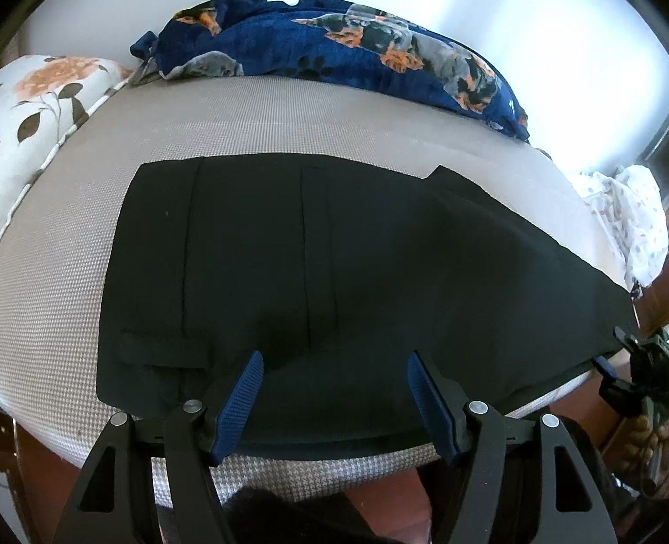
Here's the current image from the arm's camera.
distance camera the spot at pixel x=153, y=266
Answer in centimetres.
11.8 centimetres
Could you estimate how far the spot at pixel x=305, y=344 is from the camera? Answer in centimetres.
13.2 centimetres
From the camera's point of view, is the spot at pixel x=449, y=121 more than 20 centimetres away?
yes
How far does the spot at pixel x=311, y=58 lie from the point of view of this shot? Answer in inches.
13.5 inches
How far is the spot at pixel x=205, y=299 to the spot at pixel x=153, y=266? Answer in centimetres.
3.4 centimetres
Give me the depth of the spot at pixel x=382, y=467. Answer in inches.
4.8 inches
